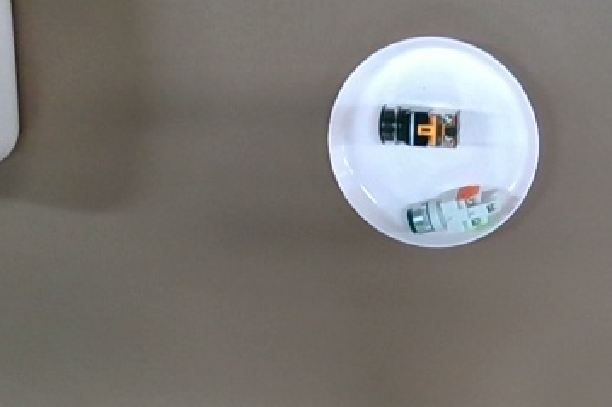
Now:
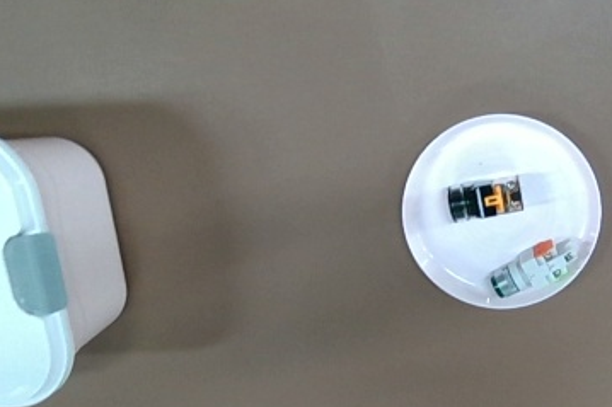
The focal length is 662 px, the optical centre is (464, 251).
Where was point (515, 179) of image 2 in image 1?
[455, 114]
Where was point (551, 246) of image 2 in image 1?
[477, 192]
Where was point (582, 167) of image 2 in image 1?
[527, 117]
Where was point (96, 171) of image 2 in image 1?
out of view
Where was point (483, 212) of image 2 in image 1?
[413, 139]
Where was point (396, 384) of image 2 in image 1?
[289, 295]
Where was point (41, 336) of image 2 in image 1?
out of view
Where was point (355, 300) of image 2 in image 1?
[263, 200]
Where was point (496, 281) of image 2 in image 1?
[412, 215]
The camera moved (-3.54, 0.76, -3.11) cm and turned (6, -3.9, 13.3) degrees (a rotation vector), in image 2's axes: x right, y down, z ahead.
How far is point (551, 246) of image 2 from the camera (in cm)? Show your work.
Match in image 1: (477, 192)
Lens distortion: small
Corrected for the turn = (477, 192) rotated by (-6, 3.9, -13.3) degrees = (516, 254)
Disparity in x = 516 - 551 = -35 px
Pixels from centre = 516 - 464 = 52 px
Depth = (focal length * move right - pixels from centre * move ahead) / disparity = (662 * (-3.54) - 52 * (-3.11)) / (-35) = (-2343.48 - (-161.72)) / (-35) = -2181.76 / (-35) = 62.3 cm
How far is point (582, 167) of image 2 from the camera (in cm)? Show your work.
Match in image 1: (527, 117)
Lens distortion: small
Corrected for the turn = (527, 117) rotated by (-6, 3.9, -13.3) degrees = (547, 171)
Disparity in x = 547 - 582 = -35 px
Pixels from centre = 547 - 464 = 83 px
Depth = (focal length * move right - pixels from centre * move ahead) / disparity = (662 * (-3.54) - 83 * (-3.11)) / (-35) = (-2343.48 - (-258.13)) / (-35) = -2085.35 / (-35) = 59.6 cm
